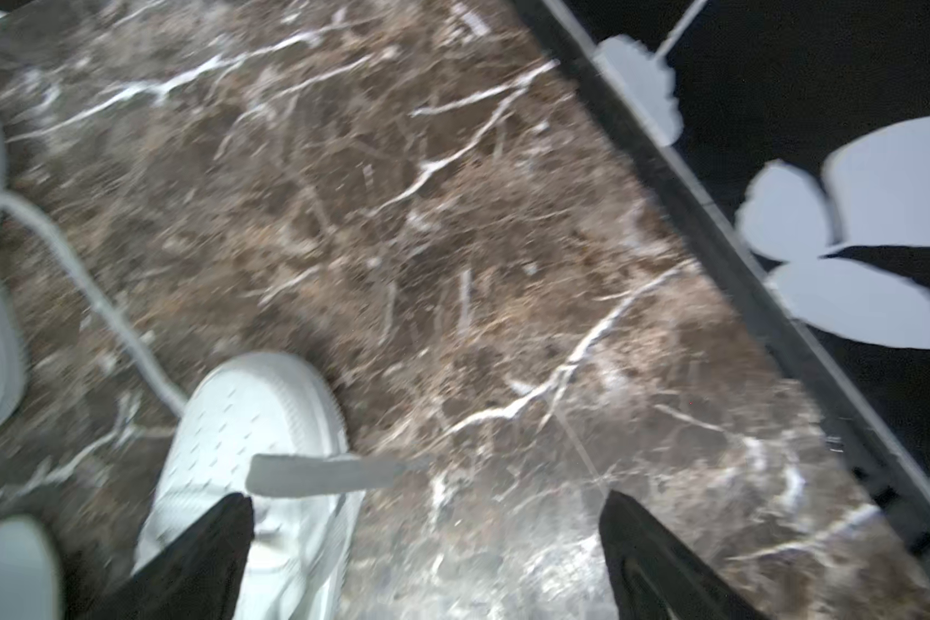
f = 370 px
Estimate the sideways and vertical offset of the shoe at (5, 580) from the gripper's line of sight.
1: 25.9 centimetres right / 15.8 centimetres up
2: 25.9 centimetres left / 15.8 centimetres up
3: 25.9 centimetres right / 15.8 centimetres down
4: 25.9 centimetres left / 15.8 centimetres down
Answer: 4
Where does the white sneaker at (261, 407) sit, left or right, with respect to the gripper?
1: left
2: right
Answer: 1
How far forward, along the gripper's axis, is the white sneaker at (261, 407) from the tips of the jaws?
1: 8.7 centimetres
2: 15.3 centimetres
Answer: 1
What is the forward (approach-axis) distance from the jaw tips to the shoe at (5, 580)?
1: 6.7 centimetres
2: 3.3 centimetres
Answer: 1
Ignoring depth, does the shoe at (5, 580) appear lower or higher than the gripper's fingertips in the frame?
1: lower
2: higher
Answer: 1
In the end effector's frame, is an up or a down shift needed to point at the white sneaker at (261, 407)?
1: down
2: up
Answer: 1
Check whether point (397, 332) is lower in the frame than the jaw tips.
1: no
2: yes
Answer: 1
